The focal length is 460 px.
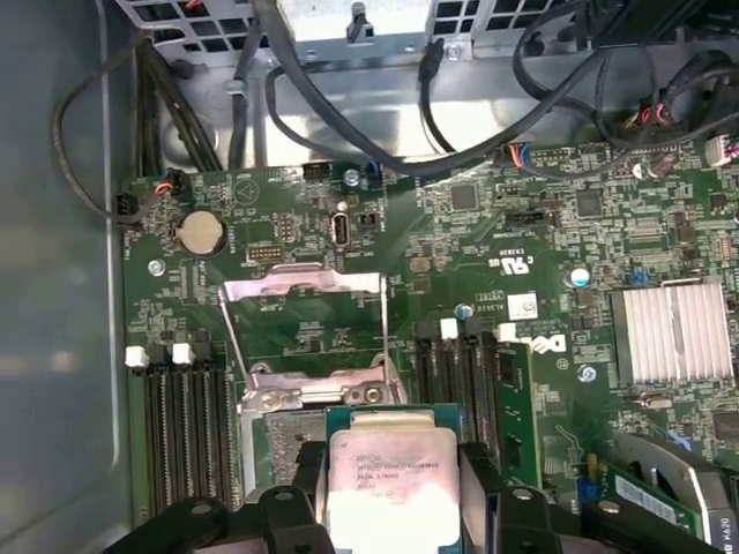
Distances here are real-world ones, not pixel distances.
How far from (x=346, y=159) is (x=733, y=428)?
0.707ft

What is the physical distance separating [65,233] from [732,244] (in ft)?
0.96

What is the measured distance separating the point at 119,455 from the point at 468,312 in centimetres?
16.8

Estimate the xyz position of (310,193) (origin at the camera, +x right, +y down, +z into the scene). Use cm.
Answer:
(-2.7, -4.2, 21.6)

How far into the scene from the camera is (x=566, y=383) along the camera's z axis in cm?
20.8

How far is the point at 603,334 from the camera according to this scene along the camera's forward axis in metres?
0.21

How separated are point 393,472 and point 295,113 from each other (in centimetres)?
17.7

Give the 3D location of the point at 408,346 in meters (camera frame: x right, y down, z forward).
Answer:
(0.019, 0.030, 0.210)

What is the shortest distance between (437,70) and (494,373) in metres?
0.15

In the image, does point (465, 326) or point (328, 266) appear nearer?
point (465, 326)

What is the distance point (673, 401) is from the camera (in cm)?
20.6

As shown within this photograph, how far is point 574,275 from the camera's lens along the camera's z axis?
20.3 cm

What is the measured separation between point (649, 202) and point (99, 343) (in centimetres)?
25.7

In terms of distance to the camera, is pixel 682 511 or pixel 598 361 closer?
pixel 682 511

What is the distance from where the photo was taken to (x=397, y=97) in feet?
0.76

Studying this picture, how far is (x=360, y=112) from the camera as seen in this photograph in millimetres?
233

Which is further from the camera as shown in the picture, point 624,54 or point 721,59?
point 624,54

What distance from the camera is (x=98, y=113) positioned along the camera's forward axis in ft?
0.68

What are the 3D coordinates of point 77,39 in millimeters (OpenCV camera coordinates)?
(-125, -105, 197)

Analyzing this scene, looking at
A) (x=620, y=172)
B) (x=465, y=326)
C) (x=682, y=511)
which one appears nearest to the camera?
(x=682, y=511)

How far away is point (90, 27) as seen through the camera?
0.679ft

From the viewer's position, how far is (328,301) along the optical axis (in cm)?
21.2

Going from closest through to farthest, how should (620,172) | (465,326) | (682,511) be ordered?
(682,511), (465,326), (620,172)
